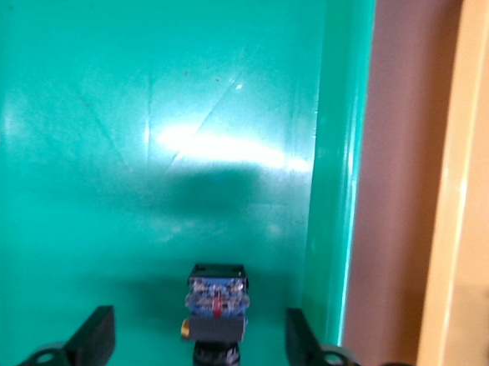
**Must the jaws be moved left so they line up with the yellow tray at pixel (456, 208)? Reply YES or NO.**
NO

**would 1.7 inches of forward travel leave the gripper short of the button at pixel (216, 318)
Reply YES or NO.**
NO

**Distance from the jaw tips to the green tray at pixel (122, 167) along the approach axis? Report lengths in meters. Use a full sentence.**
Along where the gripper points, the separation between its tips and the green tray at pixel (122, 167) is 0.054 meters.

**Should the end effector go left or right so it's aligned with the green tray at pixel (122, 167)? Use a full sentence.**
To line up with the green tray at pixel (122, 167), the gripper must shift left.

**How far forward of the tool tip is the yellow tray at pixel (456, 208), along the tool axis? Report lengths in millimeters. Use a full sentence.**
Along the tool axis, the yellow tray at pixel (456, 208) sits beyond the tool tip by 24 millimeters.

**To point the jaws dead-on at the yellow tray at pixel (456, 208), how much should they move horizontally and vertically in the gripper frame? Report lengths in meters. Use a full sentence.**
The alignment correction needed for the yellow tray at pixel (456, 208) in the gripper's own frame is 0.144 meters right and 0.053 meters up.

